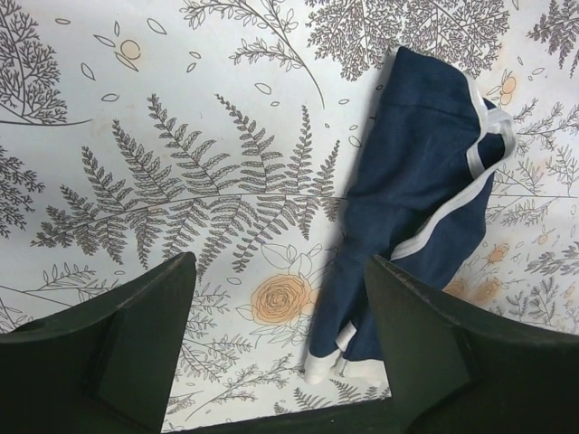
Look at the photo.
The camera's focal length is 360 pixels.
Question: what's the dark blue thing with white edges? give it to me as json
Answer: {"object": "piece of folded fabric, maybe a garment"}

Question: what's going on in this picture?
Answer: a navy blue piece of fabric with white trim lies crumpled on a white surface printed with ferns and flowers, with two dark gripper fingers reaching in from the bottom.

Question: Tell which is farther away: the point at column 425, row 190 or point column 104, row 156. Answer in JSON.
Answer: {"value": "point at column 425, row 190"}

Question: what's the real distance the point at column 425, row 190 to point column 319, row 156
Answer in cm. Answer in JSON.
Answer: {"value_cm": 6.8}

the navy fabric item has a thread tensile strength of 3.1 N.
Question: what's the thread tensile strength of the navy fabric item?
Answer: 3.1 N

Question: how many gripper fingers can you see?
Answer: there are two gripper fingers.

